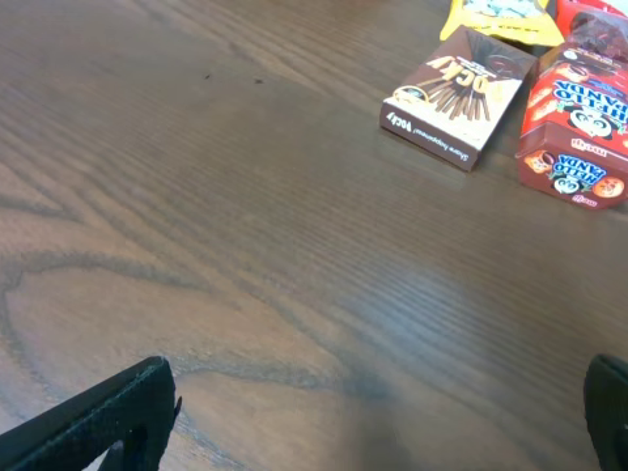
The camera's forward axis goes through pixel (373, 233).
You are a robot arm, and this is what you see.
Operator: What would the camera-frame (x right, y up, z backward) coordinates of the yellow packet be, in mm, if you shifted the origin to the gripper's fingertips?
Robot: [132, 233, -298]
